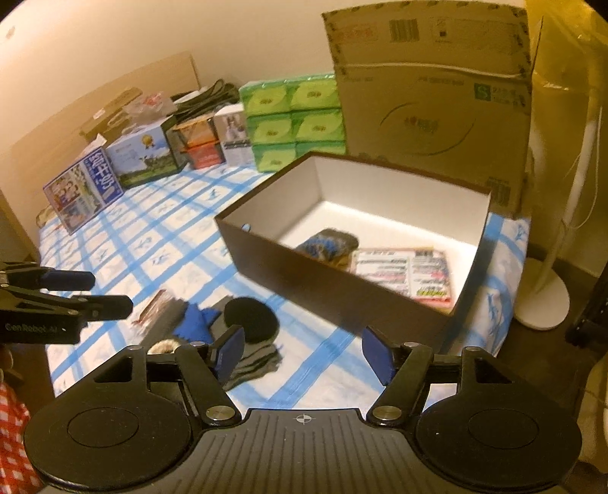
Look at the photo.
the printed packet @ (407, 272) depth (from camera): 0.37 m
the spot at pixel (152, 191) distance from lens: 0.87 m
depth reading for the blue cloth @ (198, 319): 0.39 m
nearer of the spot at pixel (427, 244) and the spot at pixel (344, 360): the spot at pixel (344, 360)
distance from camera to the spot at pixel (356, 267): 0.39 m
